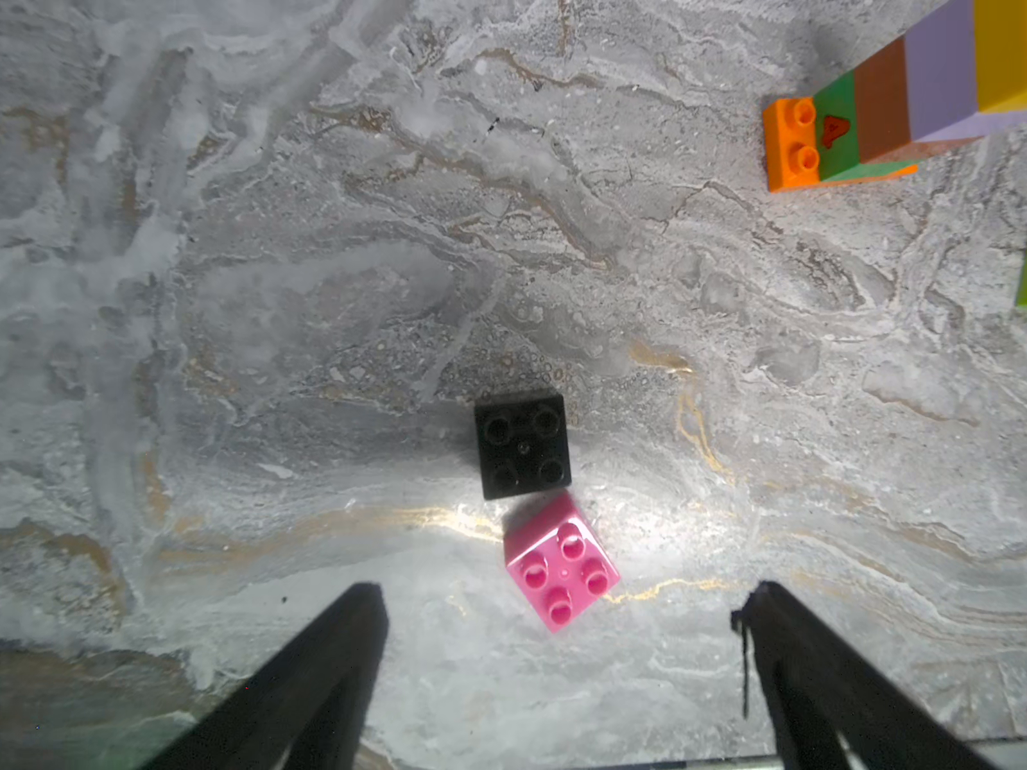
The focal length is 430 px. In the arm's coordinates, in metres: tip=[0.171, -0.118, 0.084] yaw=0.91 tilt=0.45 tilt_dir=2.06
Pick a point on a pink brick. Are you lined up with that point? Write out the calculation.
Pink brick: at (561, 563)
Spot straight below the gripper: (534, 503)
Offset right in the picture ≈ 0.011 m
Offset up in the picture ≈ -0.022 m
Picture right, in the arm's axes = (cos(yaw), sin(yaw)) = (cos(0.91), sin(0.91)) = (0.614, 0.790)
Picture up, in the arm's axes = (-sin(yaw), cos(yaw)) = (-0.790, 0.614)
Move = offset right × picture right + offset up × picture up = 0.011 × (0.614, 0.790) + (-0.022) × (-0.790, 0.614) = (0.024, -0.005) m
Goal = tip + move = (0.171, -0.118) + (0.024, -0.005) = (0.195, -0.123) m
Distance to move = √(0.024² + (-0.005)²) = 0.025 m
Lined up (within 0.02 m)? 0.025 ≥ 0.02, so no
